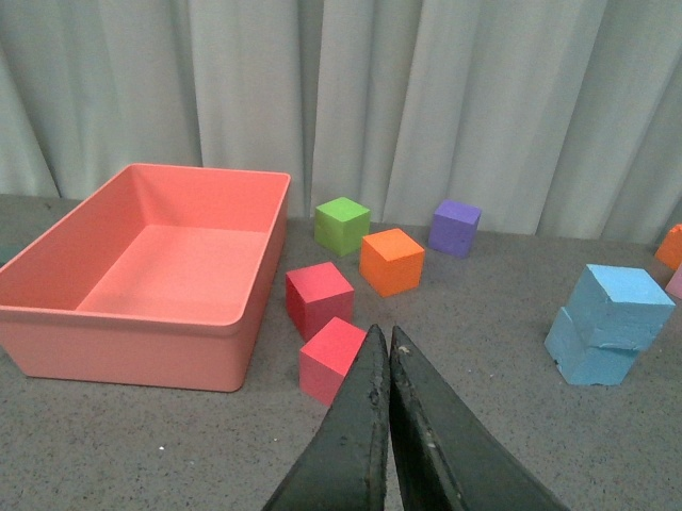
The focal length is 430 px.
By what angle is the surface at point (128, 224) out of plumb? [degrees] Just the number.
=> 3
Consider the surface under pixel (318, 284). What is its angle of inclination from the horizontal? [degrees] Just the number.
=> 1
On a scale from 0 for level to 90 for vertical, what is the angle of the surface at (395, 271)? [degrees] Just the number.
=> 89
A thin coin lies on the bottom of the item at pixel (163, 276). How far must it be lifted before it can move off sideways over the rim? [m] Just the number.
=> 0.101
